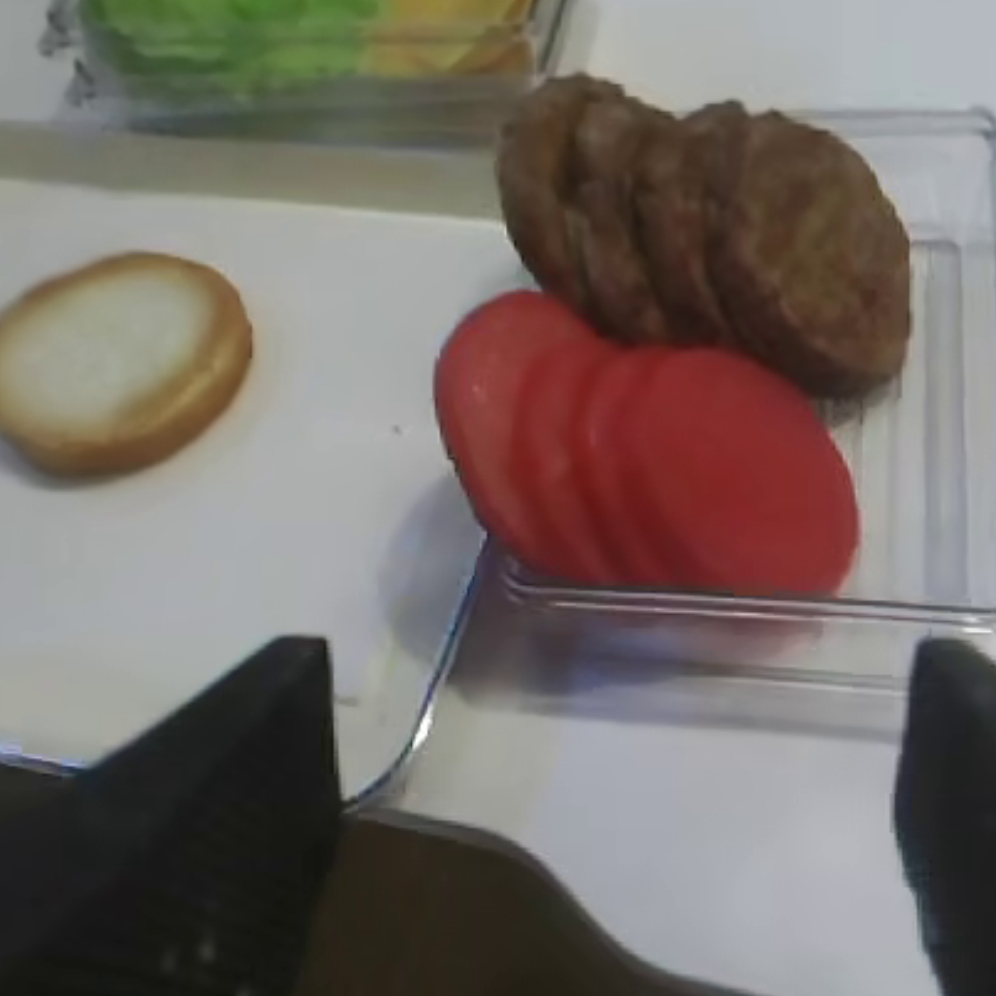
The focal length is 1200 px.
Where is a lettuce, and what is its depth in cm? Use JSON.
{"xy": [233, 8], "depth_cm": 49.3}
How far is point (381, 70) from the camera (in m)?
0.47
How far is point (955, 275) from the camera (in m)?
0.42
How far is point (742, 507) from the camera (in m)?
0.33
